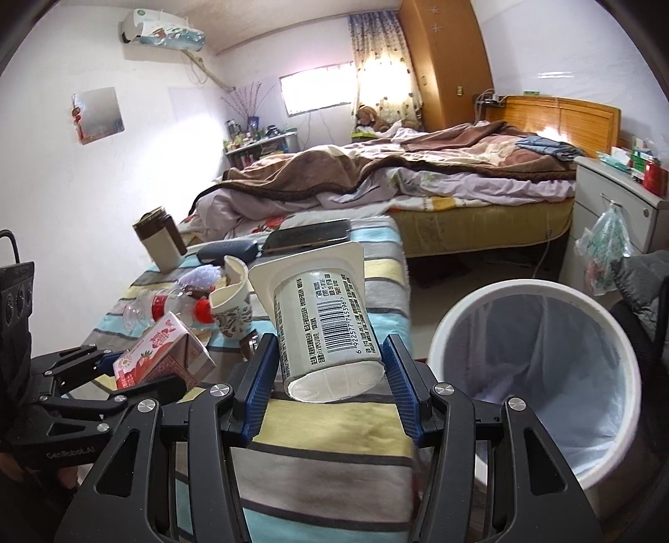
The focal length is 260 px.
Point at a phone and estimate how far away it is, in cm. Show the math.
Location: (321, 234)
Opposite edges: (263, 244), (350, 230)
Size in pixels = √((350 - 263)² + (244 - 230)²) = 88 px
True size ≈ 15.7 cm
Depth = focal length × true size / size in pixels = 260 × 15.7 / 88 = 46.4 cm
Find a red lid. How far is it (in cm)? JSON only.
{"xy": [203, 310], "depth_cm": 27.6}
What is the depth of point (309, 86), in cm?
226.1
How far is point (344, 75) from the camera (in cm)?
213.9
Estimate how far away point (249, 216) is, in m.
0.919
